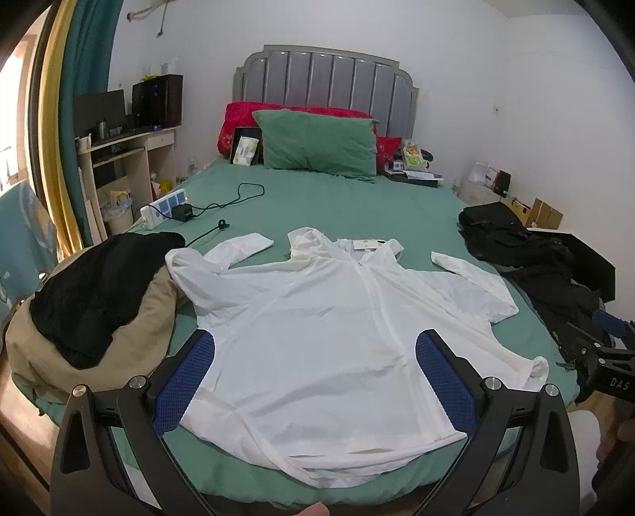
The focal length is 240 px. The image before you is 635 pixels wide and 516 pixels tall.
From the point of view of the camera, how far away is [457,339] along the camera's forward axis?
1.148ft

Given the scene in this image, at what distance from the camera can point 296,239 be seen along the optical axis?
1.620 ft

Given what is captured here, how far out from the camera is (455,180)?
77.41 inches

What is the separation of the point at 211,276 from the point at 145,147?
152.4cm

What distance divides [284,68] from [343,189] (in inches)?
47.58

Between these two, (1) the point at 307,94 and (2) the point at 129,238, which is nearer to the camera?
(2) the point at 129,238

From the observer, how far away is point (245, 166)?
125.1cm

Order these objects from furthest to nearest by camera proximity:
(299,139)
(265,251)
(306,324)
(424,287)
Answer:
(299,139)
(265,251)
(424,287)
(306,324)

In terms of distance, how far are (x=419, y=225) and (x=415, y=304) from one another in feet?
1.47

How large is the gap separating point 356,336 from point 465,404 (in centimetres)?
30.2

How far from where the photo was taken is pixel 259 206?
2.533 ft

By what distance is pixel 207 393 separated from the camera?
0.25 meters

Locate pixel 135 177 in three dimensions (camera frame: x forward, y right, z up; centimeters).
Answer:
(136.2, -130.7, 60.7)

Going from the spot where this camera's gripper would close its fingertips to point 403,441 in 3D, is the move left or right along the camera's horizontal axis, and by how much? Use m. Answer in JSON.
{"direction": "right", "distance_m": 0.104}

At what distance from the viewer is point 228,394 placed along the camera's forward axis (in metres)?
0.25

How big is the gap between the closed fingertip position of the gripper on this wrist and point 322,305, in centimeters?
27.7

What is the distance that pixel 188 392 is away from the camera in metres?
0.08

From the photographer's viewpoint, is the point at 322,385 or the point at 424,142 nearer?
the point at 322,385

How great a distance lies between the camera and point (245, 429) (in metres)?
0.21

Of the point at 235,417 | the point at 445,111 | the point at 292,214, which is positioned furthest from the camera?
the point at 445,111

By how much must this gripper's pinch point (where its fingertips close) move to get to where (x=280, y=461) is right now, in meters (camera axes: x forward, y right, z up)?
(0.058, -0.034, -0.174)

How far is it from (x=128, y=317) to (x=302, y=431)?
26.9 centimetres

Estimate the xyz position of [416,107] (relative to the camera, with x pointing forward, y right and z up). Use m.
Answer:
(1.559, 0.822, 1.228)

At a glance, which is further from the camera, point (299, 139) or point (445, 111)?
point (445, 111)

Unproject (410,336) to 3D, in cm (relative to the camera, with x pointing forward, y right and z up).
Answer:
(36.0, 15.5, -12.4)

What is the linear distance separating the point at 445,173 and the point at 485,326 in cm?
203.0

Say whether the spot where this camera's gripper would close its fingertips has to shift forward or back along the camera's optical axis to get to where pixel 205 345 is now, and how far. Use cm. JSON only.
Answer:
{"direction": "back", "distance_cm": 3.4}
